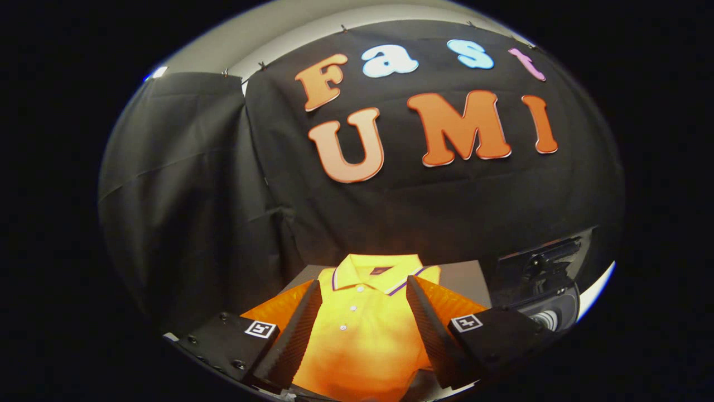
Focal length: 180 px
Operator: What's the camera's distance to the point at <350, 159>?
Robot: About 0.773 m from the camera.
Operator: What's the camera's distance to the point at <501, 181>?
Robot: About 0.582 m from the camera.
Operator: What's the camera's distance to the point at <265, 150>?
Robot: About 0.795 m from the camera.
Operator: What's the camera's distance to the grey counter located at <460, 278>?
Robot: About 0.278 m from the camera.
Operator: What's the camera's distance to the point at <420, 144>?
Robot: About 0.649 m from the camera.
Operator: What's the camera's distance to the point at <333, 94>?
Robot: About 0.676 m from the camera.
